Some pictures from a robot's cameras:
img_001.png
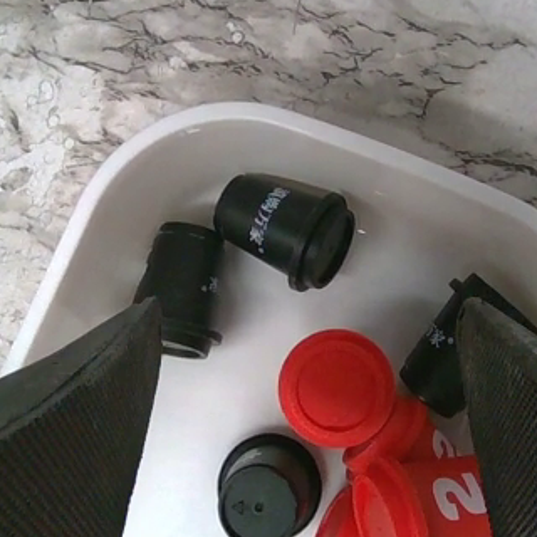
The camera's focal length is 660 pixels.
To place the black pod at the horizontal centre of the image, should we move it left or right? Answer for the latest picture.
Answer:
right
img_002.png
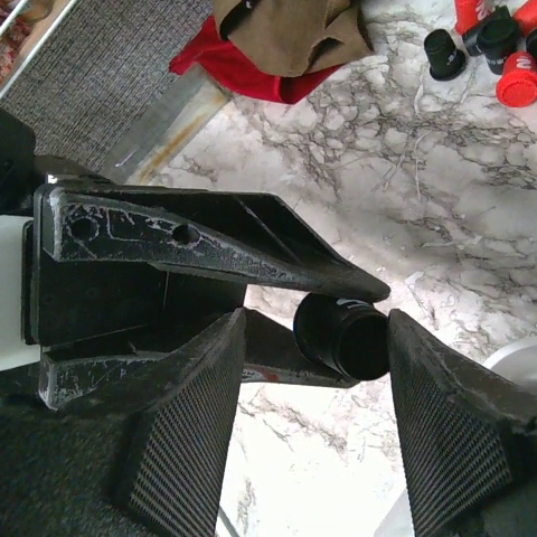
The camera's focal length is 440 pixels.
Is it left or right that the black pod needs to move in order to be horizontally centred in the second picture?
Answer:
left
